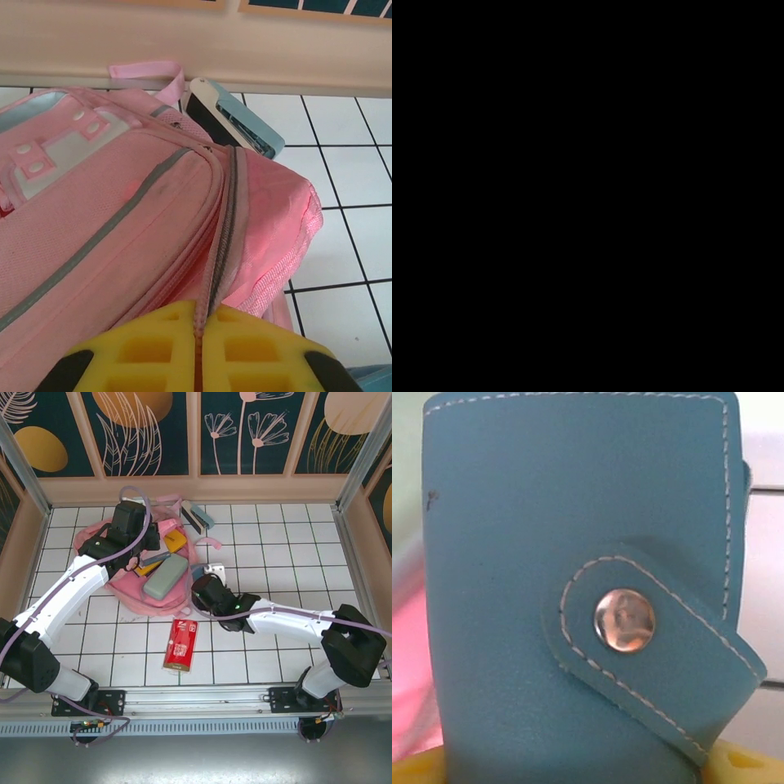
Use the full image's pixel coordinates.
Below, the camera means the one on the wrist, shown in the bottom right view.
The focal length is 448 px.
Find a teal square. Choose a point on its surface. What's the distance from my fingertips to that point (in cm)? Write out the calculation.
Where the fingertips would meet: pixel (577, 767), depth ≈ 9.3 cm
Teal square: pixel (568, 552), depth ≈ 7.1 cm
Forward = object depth - fingertip depth = 7.1 - 9.3 = -2.2 cm
Right of the fingertips ≈ -0.2 cm
Down from the fingertips ≈ -4.2 cm
Total distance = √(forward² + right² + down²) = √((-2.2)² + (-0.2)² + (-4.2)²) = 4.7 cm
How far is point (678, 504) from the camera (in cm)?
7.2
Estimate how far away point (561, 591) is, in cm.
6.8
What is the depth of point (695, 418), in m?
0.07
